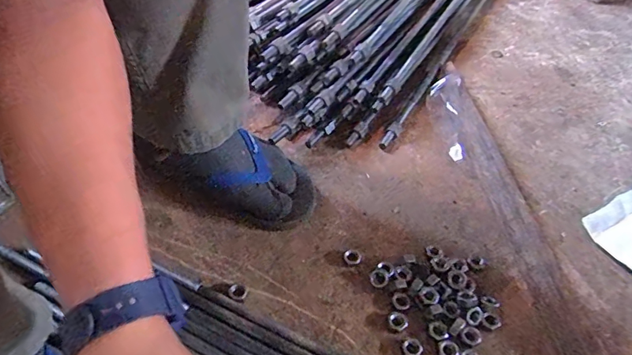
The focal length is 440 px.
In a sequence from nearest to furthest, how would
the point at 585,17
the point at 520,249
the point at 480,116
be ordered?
the point at 520,249 → the point at 480,116 → the point at 585,17

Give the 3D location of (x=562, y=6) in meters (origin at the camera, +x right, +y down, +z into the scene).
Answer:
(0.509, -0.353, 0.907)

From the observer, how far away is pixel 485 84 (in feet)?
2.36

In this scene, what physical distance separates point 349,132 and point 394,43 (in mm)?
181

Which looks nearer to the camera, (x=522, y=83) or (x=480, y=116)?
(x=480, y=116)

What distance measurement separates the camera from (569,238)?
0.52 meters

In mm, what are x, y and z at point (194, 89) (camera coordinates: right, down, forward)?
(-115, -84, 418)

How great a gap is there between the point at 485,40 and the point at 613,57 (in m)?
0.22

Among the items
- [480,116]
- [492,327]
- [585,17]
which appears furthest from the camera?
[585,17]

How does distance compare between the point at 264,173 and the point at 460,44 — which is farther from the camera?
the point at 460,44

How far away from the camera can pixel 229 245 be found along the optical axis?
504 mm

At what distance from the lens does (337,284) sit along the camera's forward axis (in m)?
0.48

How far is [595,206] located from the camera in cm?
55.1

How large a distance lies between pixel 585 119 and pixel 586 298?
0.32m

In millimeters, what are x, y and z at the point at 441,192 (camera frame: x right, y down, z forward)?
(163, 20, 572)

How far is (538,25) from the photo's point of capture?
33.73 inches

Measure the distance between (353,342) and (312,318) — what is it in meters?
0.05

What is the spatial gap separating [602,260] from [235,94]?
0.45 m

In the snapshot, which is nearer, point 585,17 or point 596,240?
point 596,240

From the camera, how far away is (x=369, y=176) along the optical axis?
0.58 metres

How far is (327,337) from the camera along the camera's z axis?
0.44 metres

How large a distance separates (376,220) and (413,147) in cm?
13.7

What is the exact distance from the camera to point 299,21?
2.071 feet
